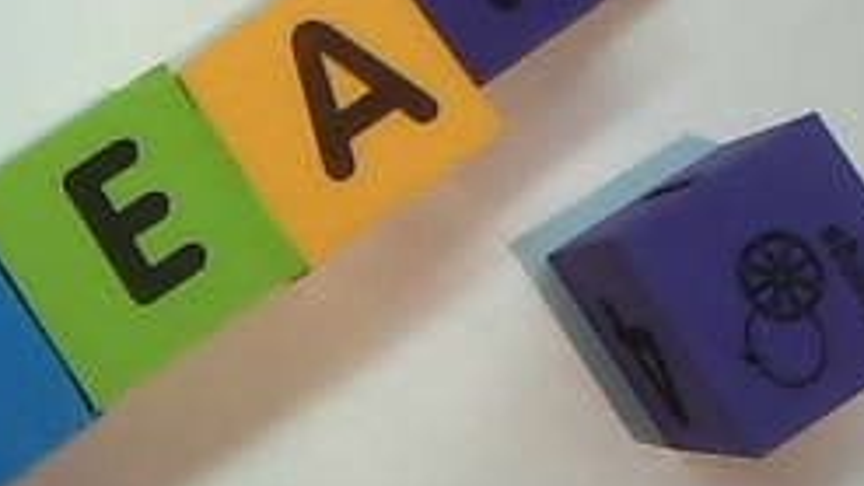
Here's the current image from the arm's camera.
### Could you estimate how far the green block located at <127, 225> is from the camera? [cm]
30.5 centimeters

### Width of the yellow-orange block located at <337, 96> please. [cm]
4.7 centimeters

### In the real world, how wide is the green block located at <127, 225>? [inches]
1.9 inches

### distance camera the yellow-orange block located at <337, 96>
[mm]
314 millimeters

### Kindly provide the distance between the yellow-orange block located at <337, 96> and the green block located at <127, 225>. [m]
0.049 meters

